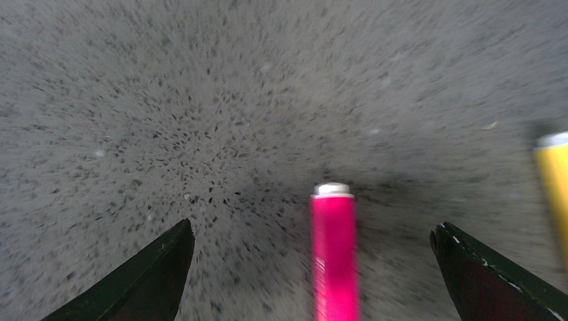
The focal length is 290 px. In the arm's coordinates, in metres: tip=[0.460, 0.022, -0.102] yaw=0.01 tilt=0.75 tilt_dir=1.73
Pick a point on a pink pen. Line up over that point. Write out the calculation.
Pink pen: at (334, 232)
Going straight down, the gripper lands at: (309, 230)
Gap right in the picture ≈ 0.010 m
Gap up in the picture ≈ 0.000 m
Picture right, in the arm's axes = (cos(yaw), sin(yaw)) = (cos(0.01), sin(0.01)) = (1.000, 0.010)
Picture up, in the arm's axes = (-sin(yaw), cos(yaw)) = (-0.010, 1.000)
Move = gap right * picture right + gap up * picture up = 0.010 * (1.000, 0.010) + 0.000 * (-0.010, 1.000) = (0.010, 0.000) m
Goal = tip + move = (0.460, 0.022) + (0.010, 0.000) = (0.470, 0.022) m
Length of the move = sqrt(0.010^2 + 0.000^2) = 0.010 m
Lined up before moving (within 0.02 m)? 0.010 < 0.02, so yes
